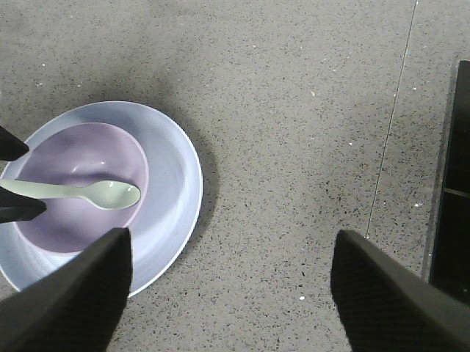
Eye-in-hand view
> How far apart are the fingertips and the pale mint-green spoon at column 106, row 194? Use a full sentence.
The separation between the fingertips and the pale mint-green spoon at column 106, row 194 measures 11.3in.
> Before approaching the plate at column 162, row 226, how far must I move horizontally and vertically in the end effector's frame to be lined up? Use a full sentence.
In the tool frame, pointing the fingers straight at the plate at column 162, row 226 calls for a shift of 2.8in left and 4.8in down.
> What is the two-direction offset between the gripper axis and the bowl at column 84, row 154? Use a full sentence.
To center the bowl at column 84, row 154 on the tool axis, the gripper moves 6.3in left and 2.3in down.
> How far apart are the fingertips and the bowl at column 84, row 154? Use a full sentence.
The separation between the fingertips and the bowl at column 84, row 154 measures 12.6in.
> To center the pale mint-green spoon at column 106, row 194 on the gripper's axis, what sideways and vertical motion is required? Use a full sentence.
The alignment correction needed for the pale mint-green spoon at column 106, row 194 in the gripper's own frame is 5.1in left and 3.6in down.
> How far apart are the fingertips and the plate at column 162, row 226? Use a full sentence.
The separation between the fingertips and the plate at column 162, row 226 measures 10.4in.
